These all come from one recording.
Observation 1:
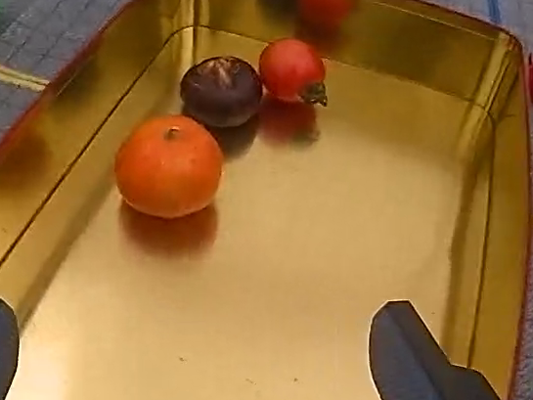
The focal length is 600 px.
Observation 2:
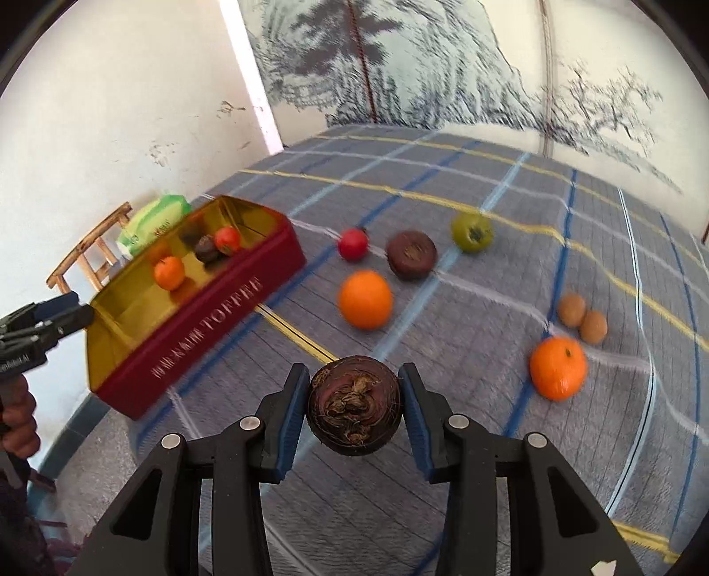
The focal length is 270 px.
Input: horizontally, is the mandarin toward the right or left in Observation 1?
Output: Left
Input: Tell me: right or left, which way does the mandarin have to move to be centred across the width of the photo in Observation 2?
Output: Left
